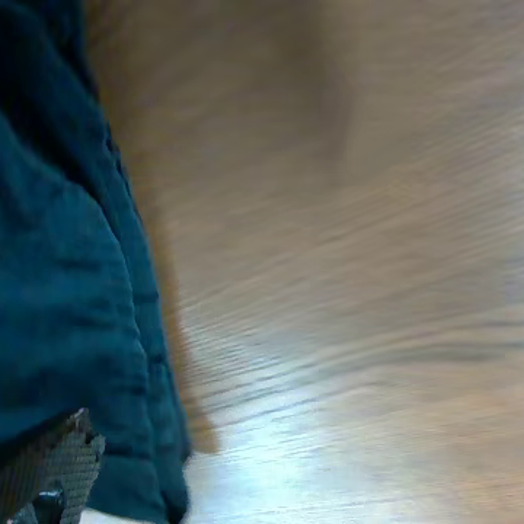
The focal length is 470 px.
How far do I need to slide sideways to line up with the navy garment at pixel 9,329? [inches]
It's 6 in left.
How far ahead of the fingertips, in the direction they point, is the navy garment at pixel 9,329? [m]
Estimated 0.14 m.
